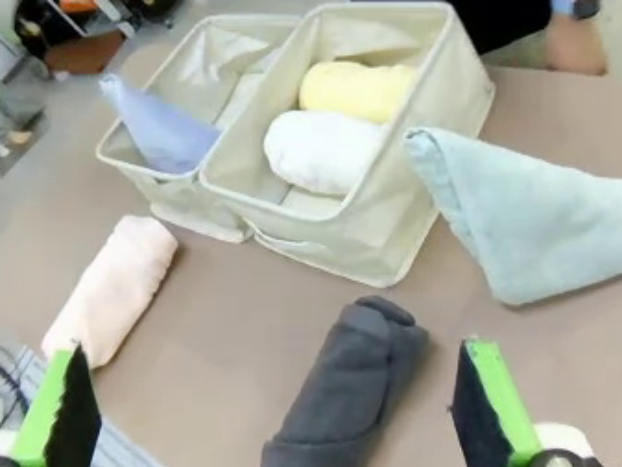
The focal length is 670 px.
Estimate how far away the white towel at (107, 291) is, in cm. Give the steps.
True size ≈ 9.1 cm
Endpoints: (81, 276), (141, 312)
Size in the image = √((141 − 81)² + (312 − 276)²) = 70 px
Distance = focal length × true size ÷ size in the image = 670 × 9.1 ÷ 70 = 87.1 cm
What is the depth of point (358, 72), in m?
0.789
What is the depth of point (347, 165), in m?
0.714
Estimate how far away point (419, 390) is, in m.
0.596
